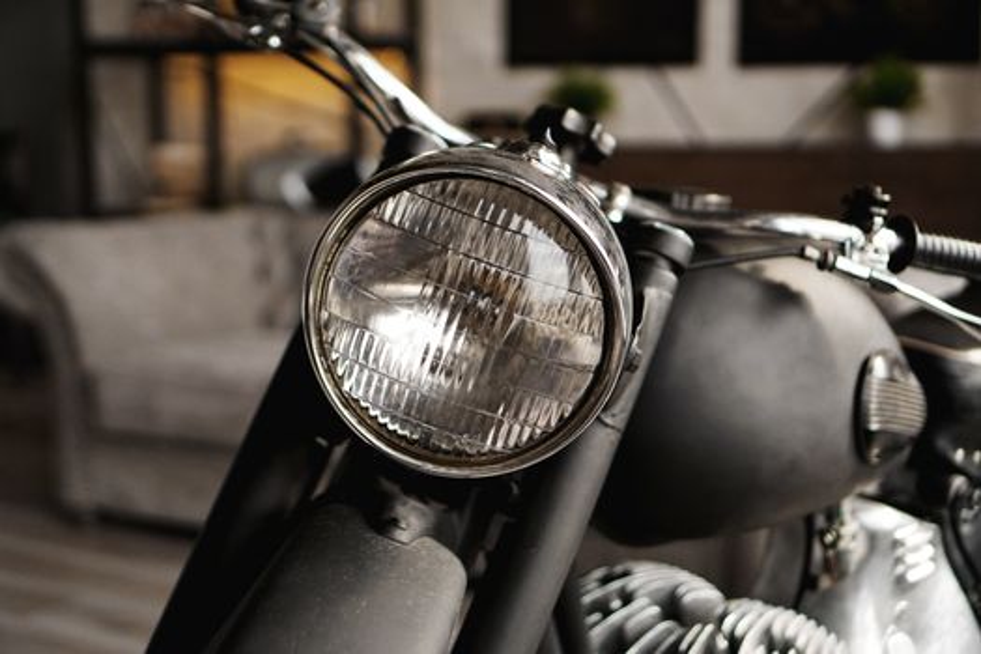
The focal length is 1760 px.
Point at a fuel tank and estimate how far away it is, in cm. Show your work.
Location: (753, 406)
Opposite edges: (615, 537), (866, 298)
Size in pixels = sqrt((866 - 615)^2 + (537 - 298)^2) = 347 px
Real size: about 26.2 cm
Distance = focal length * real size / size in pixels = 1760 * 26.2 / 347 = 132.9 cm
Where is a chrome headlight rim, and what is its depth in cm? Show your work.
Location: (570, 217)
Opposite edges: (369, 441), (567, 180)
Size in pixels = sqrt((567 - 369)^2 + (441 - 180)^2) = 328 px
Real size: about 20.8 cm
Distance = focal length * real size / size in pixels = 1760 * 20.8 / 328 = 111.6 cm
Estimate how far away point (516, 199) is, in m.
1.130
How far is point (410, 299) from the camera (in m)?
1.158
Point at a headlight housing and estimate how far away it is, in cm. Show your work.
Location: (468, 311)
Opposite edges: (382, 449), (557, 172)
Size in pixels = sqrt((557 - 382)^2 + (449 - 172)^2) = 328 px
Real size: about 21.4 cm
Distance = focal length * real size / size in pixels = 1760 * 21.4 / 328 = 114.8 cm
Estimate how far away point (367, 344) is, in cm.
117.0
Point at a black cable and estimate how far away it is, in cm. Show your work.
Location: (746, 256)
Opposite edges: (688, 266), (798, 249)
Size in pixels = sqrt((798 - 688)^2 + (266 - 249)^2) = 111 px
Real size: about 8.3 cm
Distance = focal length * real size / size in pixels = 1760 * 8.3 / 111 = 131.6 cm
